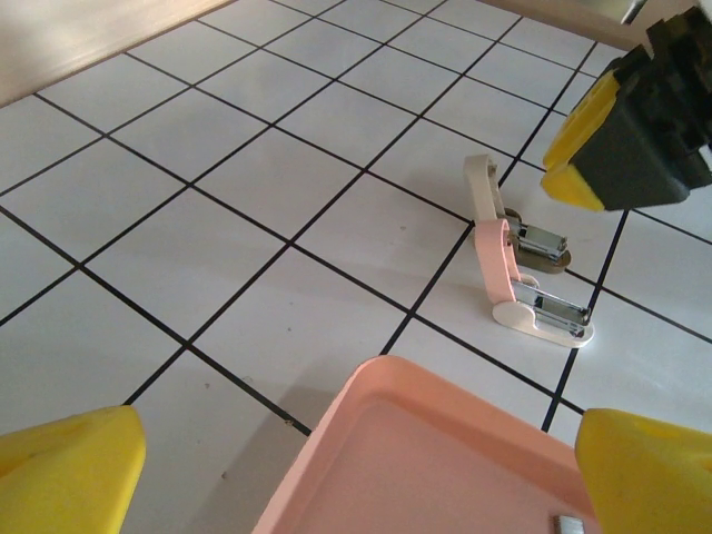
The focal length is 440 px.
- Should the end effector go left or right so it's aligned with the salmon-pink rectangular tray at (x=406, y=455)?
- Right
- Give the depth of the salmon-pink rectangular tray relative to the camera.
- 23.3 cm
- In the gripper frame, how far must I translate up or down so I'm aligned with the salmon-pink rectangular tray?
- 12.0 cm down
